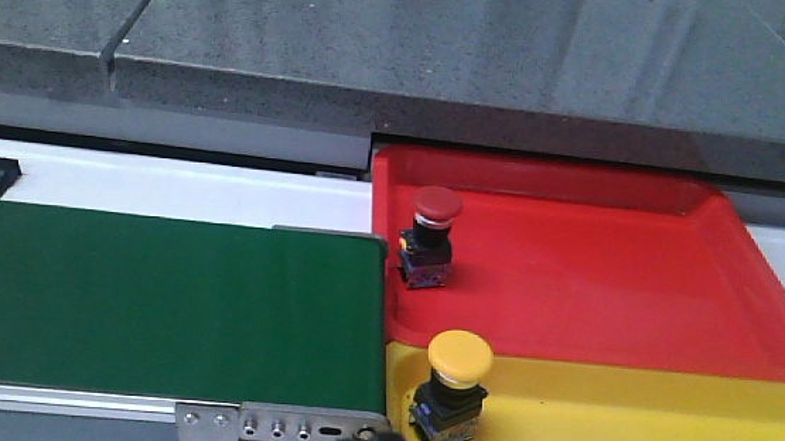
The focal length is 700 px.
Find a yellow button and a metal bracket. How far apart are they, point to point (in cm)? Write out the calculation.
Yellow button: at (460, 354), depth ≈ 39.8 cm
Metal bracket: at (212, 430), depth ≈ 37.3 cm
Gap in the image plane ≈ 14.1 cm
Depth gap = 39.8 - 37.3 = 2.5 cm
Straight-line distance = sqrt(gap in the image plane^2 + depth gap^2) = sqrt(14.1^2 + 2.5^2) = 14.3 cm
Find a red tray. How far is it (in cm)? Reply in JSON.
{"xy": [586, 262], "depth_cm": 59.3}
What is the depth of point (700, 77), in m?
0.677
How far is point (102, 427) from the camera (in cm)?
42.6
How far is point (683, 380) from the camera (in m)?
0.467
